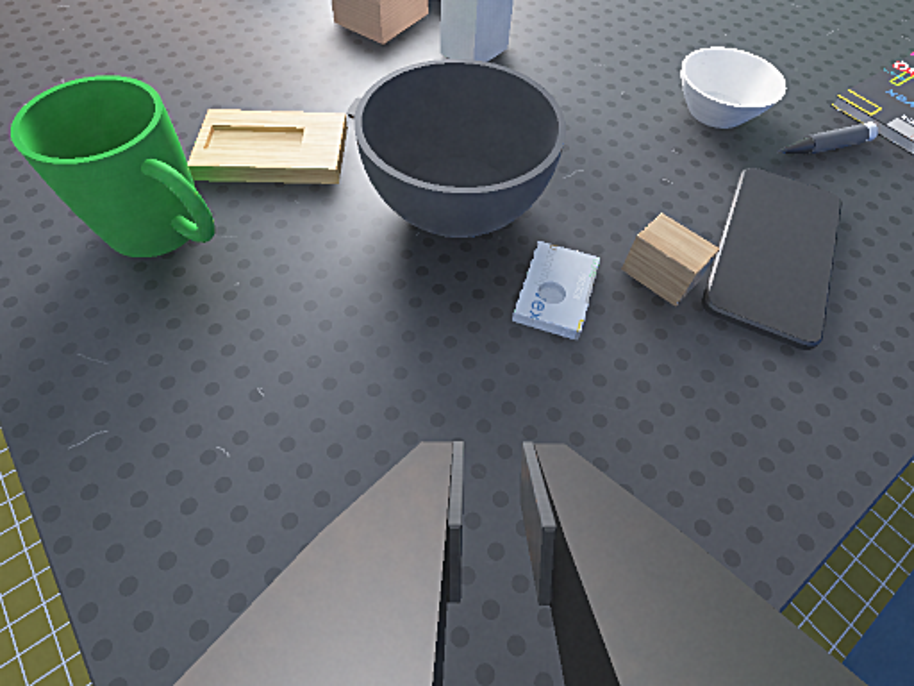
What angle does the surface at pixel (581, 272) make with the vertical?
roughly 90°
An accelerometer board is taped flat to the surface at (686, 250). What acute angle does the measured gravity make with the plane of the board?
roughly 90°
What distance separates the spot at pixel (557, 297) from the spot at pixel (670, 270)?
roughly 6.9 cm
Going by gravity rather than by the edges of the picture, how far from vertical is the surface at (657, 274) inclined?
roughly 0°
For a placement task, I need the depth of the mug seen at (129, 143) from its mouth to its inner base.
roughly 7.7 cm
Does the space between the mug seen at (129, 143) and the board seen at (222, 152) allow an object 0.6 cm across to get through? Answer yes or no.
yes
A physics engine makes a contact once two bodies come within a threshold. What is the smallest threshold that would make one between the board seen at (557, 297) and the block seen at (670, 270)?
roughly 1.6 cm
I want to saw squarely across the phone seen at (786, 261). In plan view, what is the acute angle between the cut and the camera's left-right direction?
roughly 23°
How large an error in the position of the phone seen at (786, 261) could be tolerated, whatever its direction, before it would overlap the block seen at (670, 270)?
roughly 0.5 cm
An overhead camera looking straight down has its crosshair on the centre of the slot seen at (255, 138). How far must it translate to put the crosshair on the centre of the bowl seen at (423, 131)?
roughly 15.6 cm
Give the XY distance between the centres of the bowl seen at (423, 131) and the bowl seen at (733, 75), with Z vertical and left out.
roughly 25.0 cm
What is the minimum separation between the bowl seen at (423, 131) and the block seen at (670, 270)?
roughly 6.3 cm
